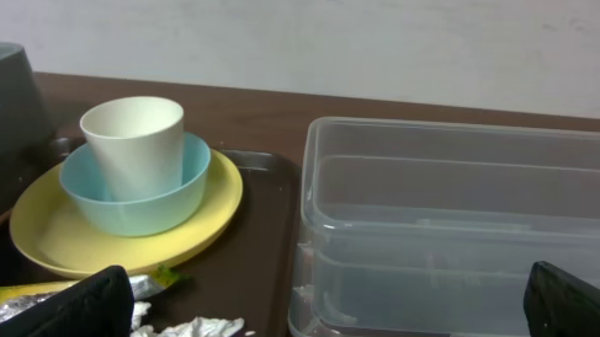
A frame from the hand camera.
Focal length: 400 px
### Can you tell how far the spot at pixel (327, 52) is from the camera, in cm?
56

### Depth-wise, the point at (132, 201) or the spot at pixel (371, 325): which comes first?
spot at pixel (371, 325)

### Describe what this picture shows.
A white cup sits in a light blue bowl on a yellow plate, with crumpled shiny wrappers in front on a dark tray and a clear plastic container to the right.

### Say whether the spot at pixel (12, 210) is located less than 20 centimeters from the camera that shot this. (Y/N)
N.

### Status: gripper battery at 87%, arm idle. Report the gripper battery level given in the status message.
The gripper battery is at 87%.

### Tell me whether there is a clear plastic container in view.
Yes, there is.

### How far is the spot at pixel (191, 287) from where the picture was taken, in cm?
29

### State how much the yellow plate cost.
The photo doesn't show what the yellow plate cost, so I can't tell.

